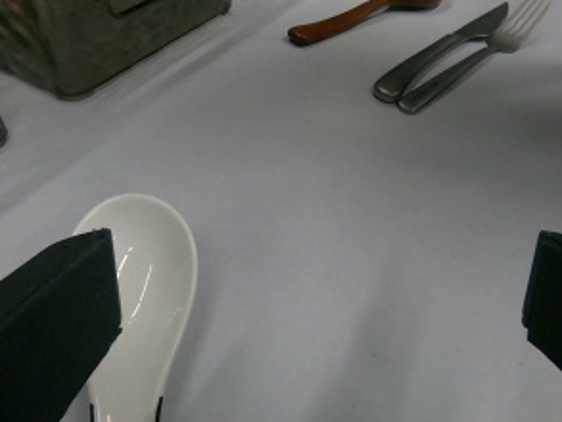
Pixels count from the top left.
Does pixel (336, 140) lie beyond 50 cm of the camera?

Nope

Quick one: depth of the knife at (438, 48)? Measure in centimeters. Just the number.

28.8

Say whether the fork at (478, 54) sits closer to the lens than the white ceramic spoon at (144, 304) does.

Nope

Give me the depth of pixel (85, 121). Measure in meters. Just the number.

0.205

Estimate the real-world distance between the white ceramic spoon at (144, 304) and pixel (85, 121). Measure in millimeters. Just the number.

110

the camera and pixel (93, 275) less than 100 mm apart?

Yep

